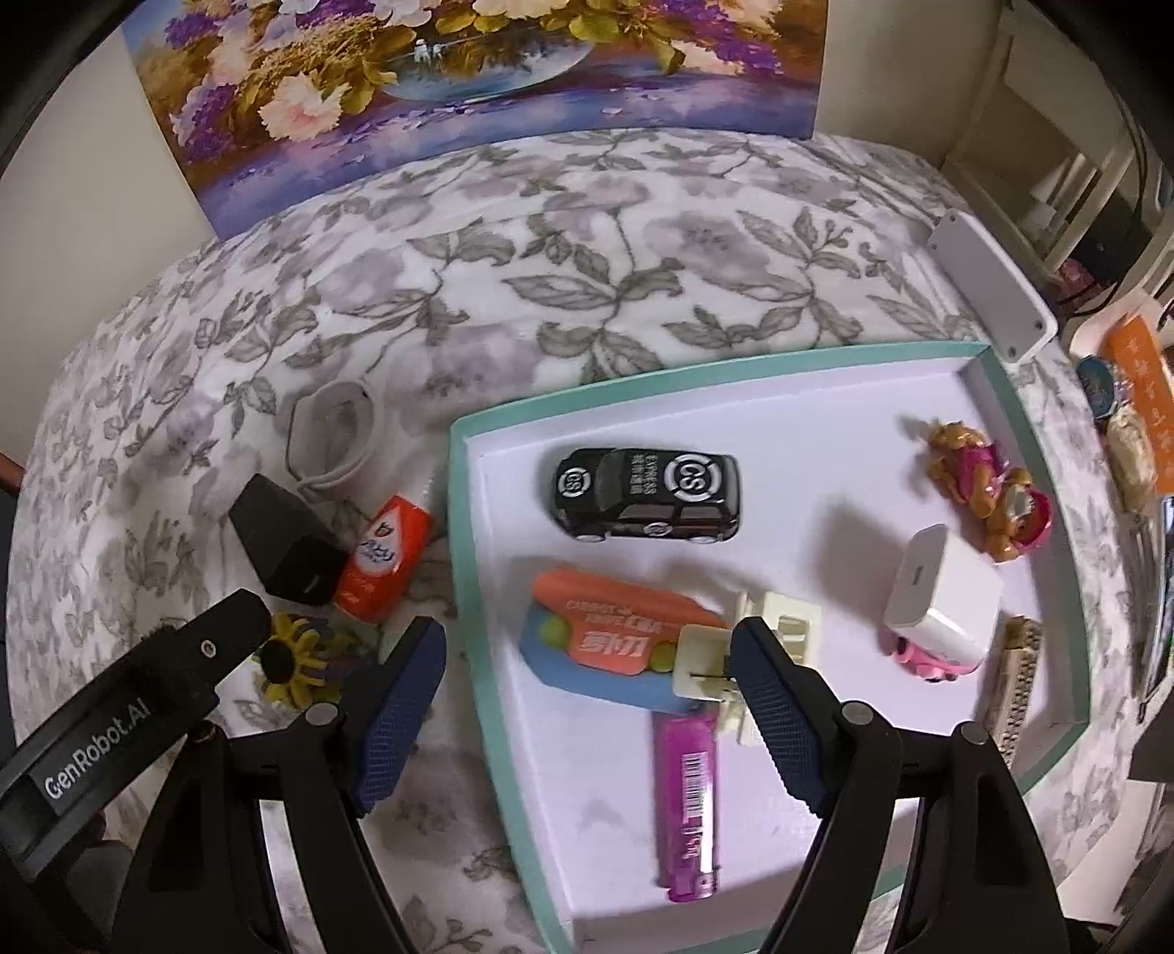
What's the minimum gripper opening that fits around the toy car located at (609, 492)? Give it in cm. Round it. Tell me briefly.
Edge to edge, the toy car located at (609, 492) spans 3cm.
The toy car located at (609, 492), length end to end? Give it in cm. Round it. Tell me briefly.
The estimate for the length of the toy car located at (609, 492) is 7cm.
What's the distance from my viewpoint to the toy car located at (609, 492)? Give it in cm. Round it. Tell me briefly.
Along the camera's viewing axis, the toy car located at (609, 492) is 16cm out.
